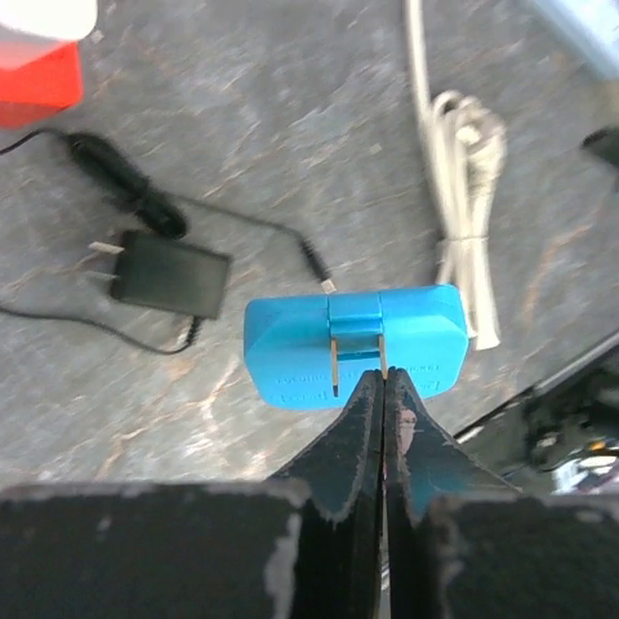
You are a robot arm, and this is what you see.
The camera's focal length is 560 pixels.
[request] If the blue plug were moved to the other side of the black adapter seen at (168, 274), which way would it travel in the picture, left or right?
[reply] left
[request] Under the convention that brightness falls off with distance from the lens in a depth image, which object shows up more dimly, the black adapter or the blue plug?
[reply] the black adapter
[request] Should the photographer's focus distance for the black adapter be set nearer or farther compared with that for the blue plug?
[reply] farther
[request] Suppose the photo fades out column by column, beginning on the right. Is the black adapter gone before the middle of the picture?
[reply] no
